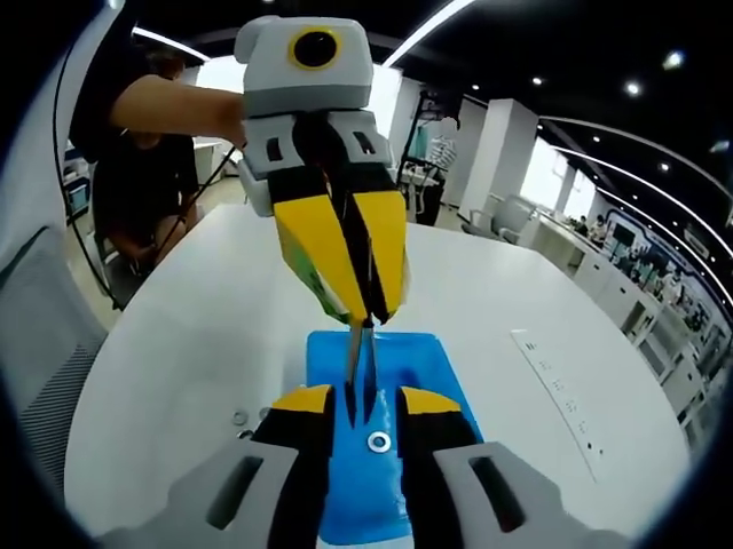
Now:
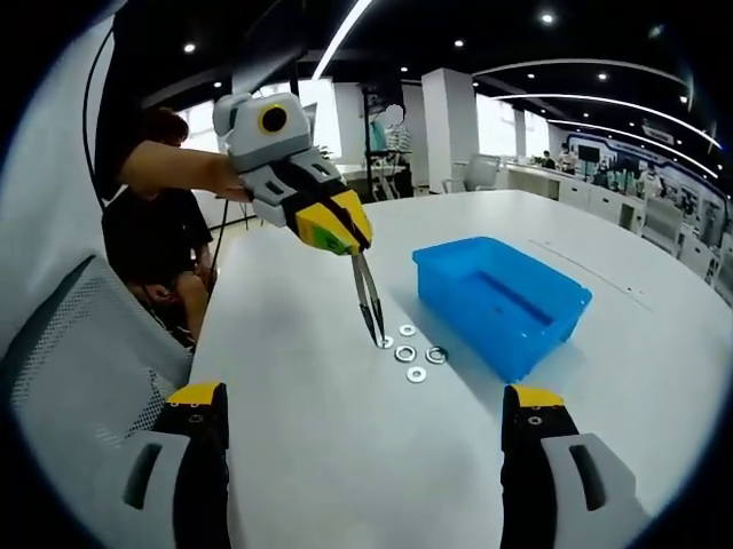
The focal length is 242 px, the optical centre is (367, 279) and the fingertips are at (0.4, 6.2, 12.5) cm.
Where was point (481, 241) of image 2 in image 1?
[426, 341]
